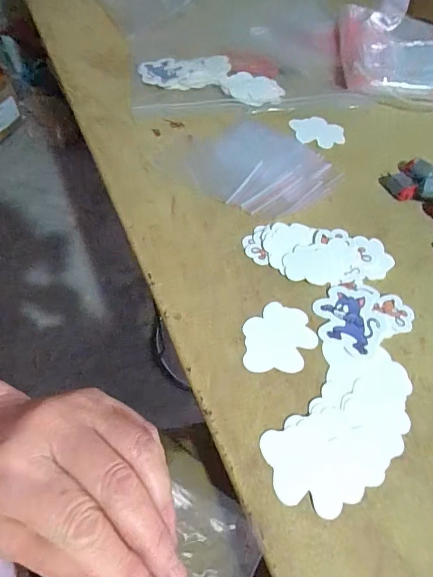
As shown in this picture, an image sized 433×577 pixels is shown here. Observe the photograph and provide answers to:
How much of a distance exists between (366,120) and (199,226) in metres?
0.260

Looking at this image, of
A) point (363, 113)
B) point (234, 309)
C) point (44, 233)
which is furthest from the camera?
point (44, 233)

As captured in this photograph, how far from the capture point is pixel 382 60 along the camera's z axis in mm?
486

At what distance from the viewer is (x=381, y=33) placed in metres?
0.537

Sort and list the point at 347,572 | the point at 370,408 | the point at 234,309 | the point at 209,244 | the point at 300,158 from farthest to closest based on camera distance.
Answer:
the point at 300,158 → the point at 209,244 → the point at 234,309 → the point at 370,408 → the point at 347,572

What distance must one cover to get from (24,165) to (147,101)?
132.7cm

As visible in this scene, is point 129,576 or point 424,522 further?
point 424,522

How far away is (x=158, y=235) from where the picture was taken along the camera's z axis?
362 millimetres

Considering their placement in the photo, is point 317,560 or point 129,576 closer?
point 129,576

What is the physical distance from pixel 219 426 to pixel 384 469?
110mm

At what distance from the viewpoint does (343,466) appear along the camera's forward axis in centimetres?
25.2

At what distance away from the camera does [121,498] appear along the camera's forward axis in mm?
172

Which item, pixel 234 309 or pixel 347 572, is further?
pixel 234 309

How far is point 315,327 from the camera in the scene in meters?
0.309

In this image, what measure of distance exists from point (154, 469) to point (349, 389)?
0.507 ft

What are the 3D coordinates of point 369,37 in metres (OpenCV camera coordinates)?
(0.209, -0.343, 0.536)

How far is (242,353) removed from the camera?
29.6cm

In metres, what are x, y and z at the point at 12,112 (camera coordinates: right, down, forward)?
(-0.789, -0.684, 1.518)

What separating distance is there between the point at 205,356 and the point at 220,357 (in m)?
0.011

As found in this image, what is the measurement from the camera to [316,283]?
330mm

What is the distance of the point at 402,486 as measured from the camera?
0.247 m

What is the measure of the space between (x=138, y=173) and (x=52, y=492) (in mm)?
316

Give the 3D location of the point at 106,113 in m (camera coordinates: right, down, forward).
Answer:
(-0.133, -0.211, 0.473)
